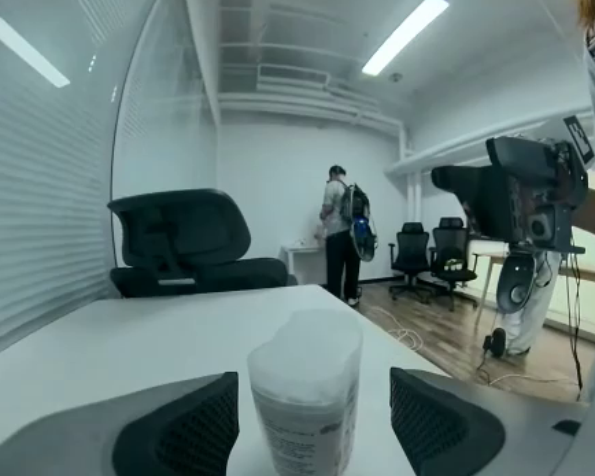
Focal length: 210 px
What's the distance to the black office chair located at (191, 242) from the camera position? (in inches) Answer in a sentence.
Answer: Measured from the camera, the black office chair located at (191, 242) is 17.5 inches away.
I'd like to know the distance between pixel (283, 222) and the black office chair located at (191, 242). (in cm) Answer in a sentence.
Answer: The distance separating pixel (283, 222) and the black office chair located at (191, 242) is roughly 268.3 centimetres.
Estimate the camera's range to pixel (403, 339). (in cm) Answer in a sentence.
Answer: Looking through the camera, pixel (403, 339) is about 158.1 centimetres away.
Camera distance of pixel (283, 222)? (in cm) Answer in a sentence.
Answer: The distance from the camera to pixel (283, 222) is 311.7 centimetres.
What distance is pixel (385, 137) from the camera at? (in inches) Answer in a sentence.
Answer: From the viewpoint of this photo, pixel (385, 137) is 139.8 inches away.
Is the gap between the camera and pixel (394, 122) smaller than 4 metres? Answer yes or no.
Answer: yes
